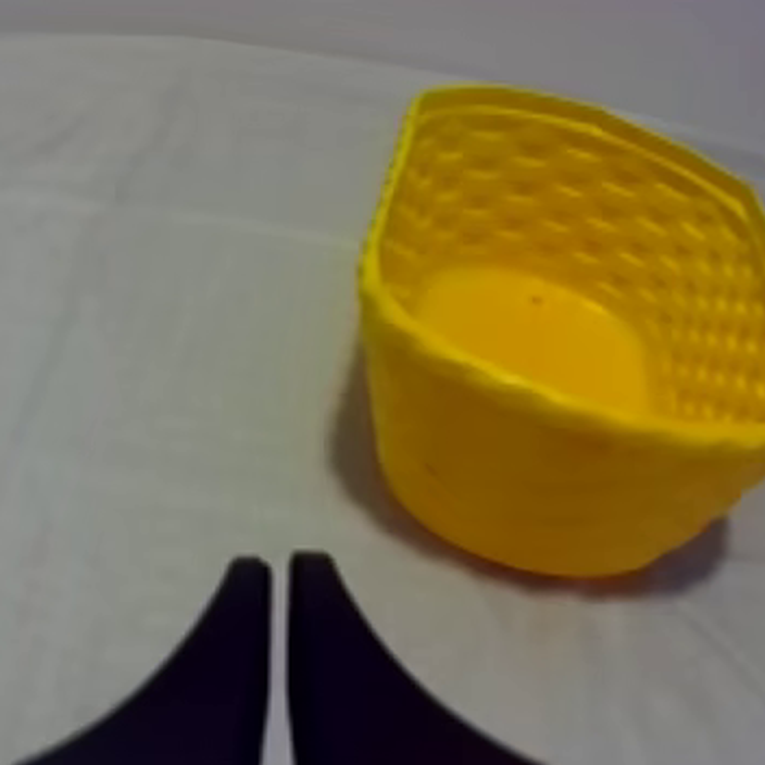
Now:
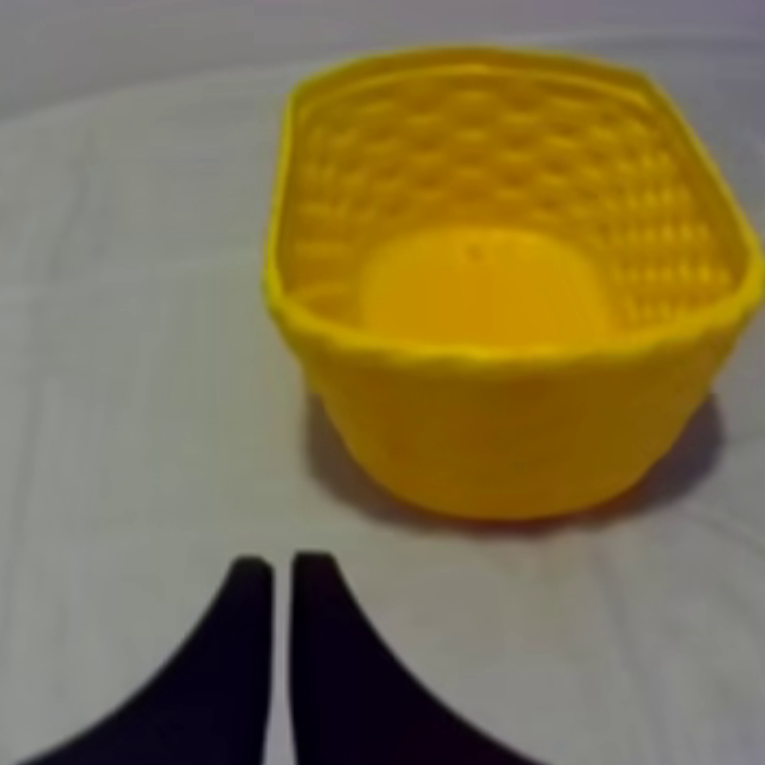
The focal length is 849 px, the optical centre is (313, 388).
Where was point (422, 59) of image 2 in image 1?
[548, 103]
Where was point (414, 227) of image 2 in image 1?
[484, 261]
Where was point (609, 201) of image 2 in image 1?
[678, 294]
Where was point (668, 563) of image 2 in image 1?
[649, 655]
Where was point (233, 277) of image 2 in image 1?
[296, 253]
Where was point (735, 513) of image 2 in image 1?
[722, 626]
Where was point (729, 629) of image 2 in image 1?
[691, 733]
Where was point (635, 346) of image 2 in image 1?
[702, 435]
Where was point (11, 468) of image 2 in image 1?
[27, 371]
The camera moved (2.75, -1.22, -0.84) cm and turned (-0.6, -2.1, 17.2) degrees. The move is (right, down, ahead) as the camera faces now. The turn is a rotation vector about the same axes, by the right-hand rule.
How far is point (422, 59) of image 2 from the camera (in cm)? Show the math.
Match in image 1: (548, 103)
Lens distortion: too large to triangulate
Depth ≈ 38.3 cm
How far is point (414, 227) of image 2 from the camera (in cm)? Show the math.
Match in image 1: (484, 261)
Lens distortion: small
Without the rotation = (484, 261) rotated by (0.6, 2.1, -17.2) degrees = (469, 201)
Shift in x = 469 − 414 = 55 px
Pixels from centre = 469 − 313 = 156 px
Depth = (focal length × move right − pixels from centre × move ahead) ÷ shift = (849 × 2.75 − 156 × (-0.84)) ÷ 55 = (2334.75 − (-131.04)) ÷ 55 = 2465.79 ÷ 55 = 44.8 cm
